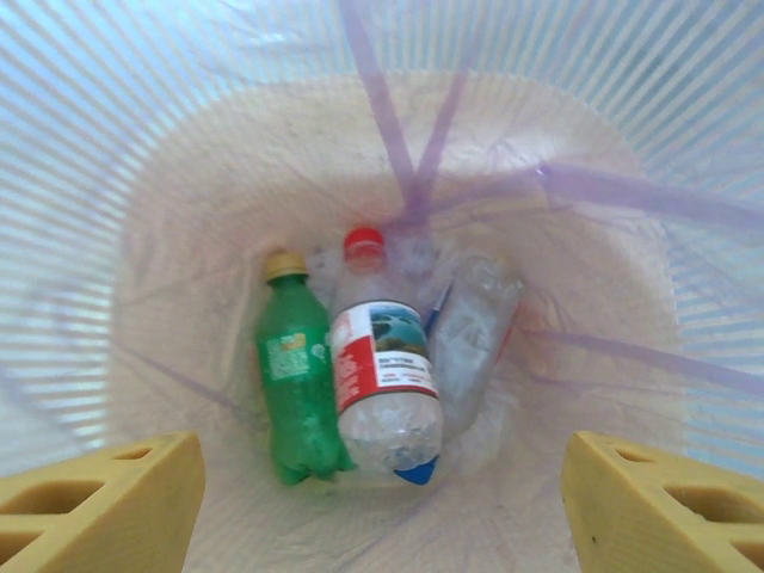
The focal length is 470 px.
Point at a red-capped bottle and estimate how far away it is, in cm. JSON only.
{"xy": [382, 358], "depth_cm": 26.9}
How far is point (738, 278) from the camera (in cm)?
13.5
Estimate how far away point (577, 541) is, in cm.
8.9
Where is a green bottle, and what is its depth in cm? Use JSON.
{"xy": [293, 382], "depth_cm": 31.5}
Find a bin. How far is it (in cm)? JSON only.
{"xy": [179, 239], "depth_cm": 24.2}
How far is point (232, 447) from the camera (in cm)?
28.0
